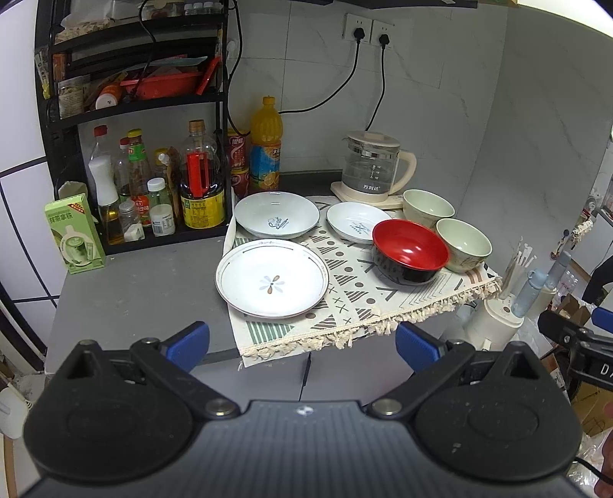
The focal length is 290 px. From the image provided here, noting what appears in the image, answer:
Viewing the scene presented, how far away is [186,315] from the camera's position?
1.448 feet

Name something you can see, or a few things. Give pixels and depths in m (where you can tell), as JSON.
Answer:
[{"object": "back green bowl", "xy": [427, 207]}, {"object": "flower plate", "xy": [272, 284], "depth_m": 0.508}, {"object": "deep white plate", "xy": [276, 219], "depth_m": 0.681}, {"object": "red bowl", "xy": [409, 251], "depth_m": 0.588}, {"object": "glass kettle", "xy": [373, 169]}, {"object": "small white plate", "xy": [354, 227], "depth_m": 0.686}]

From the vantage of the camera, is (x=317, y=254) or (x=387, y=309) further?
(x=317, y=254)

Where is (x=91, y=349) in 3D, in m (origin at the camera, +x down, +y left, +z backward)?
(0.032, 0.071, -0.073)

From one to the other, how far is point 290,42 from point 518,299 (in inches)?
43.29

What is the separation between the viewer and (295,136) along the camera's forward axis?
757 mm

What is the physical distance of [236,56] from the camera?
1.739ft

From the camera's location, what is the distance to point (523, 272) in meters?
0.803

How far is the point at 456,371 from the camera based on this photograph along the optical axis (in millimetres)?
73

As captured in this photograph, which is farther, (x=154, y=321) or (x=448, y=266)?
(x=448, y=266)

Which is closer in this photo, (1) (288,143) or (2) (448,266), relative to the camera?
(2) (448,266)

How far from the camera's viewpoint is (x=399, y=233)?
595mm

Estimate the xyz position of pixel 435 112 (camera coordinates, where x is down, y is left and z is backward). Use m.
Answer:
(-0.520, -0.481, -0.863)

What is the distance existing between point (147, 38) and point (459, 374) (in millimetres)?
742

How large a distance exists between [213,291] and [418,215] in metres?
0.507

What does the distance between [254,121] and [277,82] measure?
0.132 meters

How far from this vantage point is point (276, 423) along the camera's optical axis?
0.053 metres

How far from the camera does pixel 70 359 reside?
66mm
